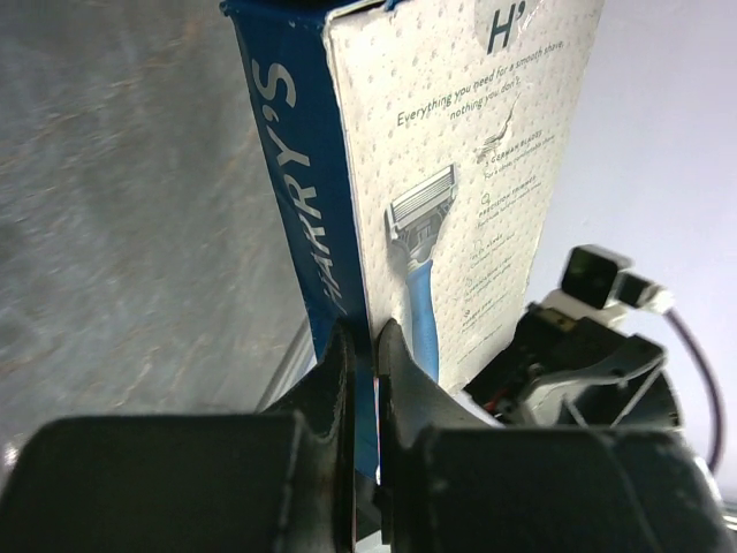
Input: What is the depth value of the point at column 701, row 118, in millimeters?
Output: about 519mm
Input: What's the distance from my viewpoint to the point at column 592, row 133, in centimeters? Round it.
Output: about 55cm
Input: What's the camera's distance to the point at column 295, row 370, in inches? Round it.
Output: about 25in
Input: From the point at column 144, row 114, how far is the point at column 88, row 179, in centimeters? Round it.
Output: about 6cm
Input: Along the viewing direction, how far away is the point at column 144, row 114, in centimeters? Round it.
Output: about 25cm
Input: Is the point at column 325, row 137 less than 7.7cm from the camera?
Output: no
